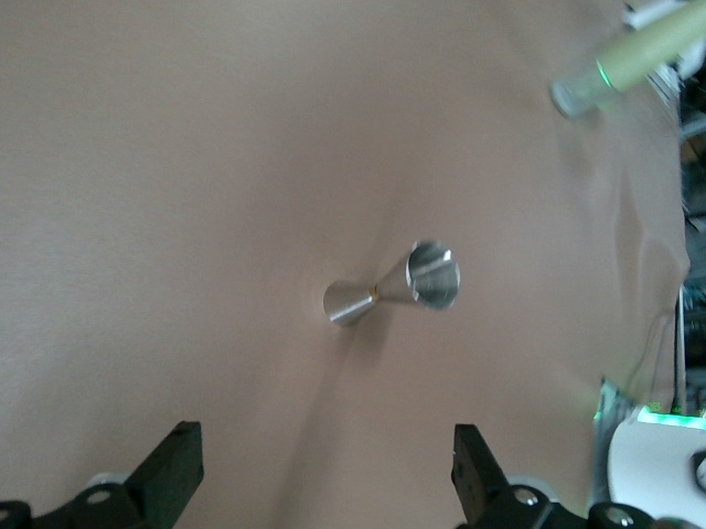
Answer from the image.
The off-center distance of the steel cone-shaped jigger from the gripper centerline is 0.06 metres to the right.
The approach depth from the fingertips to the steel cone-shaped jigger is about 0.15 metres.
